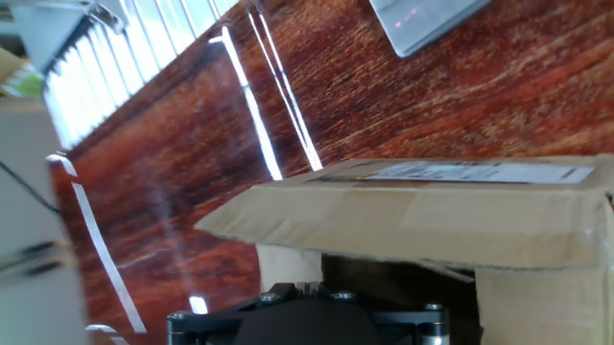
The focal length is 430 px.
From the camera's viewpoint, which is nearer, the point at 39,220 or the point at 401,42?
the point at 401,42

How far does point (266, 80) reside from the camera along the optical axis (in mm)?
459

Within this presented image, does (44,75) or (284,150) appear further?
(44,75)

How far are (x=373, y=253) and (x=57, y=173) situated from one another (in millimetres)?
740

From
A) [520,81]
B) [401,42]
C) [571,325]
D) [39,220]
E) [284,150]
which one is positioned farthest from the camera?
[39,220]

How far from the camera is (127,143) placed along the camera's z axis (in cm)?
63.1

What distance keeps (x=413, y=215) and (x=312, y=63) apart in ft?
0.818

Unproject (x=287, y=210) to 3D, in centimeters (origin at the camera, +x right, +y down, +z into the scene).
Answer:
(-1.4, 1.9, 25.5)

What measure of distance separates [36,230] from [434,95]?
1858 mm

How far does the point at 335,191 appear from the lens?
0.250 meters

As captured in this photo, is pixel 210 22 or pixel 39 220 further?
pixel 39 220

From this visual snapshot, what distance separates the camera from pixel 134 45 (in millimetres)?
575

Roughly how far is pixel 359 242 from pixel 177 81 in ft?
1.341

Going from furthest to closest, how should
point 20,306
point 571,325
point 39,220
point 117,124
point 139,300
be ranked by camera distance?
point 39,220
point 20,306
point 139,300
point 117,124
point 571,325

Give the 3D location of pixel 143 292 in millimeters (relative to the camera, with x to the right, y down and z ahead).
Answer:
(-263, 179, 684)

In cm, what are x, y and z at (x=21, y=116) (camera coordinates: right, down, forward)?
(-127.7, -27.5, 191.5)

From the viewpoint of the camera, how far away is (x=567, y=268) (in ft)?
0.529

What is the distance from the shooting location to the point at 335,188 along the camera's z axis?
25.3 cm

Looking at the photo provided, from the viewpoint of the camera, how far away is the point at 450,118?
356 millimetres

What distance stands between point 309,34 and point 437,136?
157mm

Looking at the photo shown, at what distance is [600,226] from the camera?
6.78 inches

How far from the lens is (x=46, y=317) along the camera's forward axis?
1.714 metres

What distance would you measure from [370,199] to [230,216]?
92 millimetres
